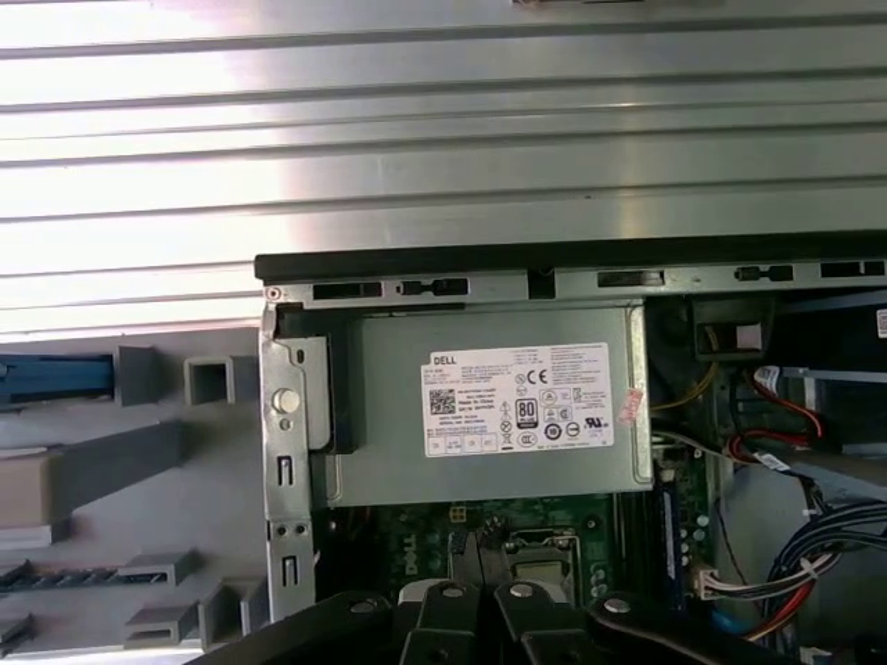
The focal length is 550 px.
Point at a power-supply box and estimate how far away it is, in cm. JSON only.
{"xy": [487, 416], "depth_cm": 22.2}
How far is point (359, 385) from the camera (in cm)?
22.1
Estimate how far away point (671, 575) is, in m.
0.340
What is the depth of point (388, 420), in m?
0.221
